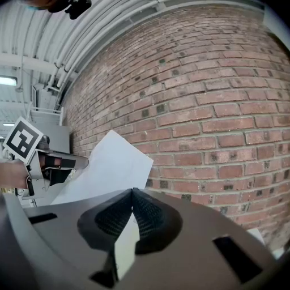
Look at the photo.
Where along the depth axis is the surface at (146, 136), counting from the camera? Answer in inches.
Approximately 16.3 in.
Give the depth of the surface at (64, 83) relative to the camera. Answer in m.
Approximately 0.959 m.
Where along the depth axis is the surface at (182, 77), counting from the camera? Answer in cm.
Approximately 32.9 cm.
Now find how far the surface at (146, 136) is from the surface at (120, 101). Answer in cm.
Approximately 30.0 cm.
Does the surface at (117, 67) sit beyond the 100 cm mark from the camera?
No.
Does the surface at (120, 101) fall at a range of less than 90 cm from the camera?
Yes.
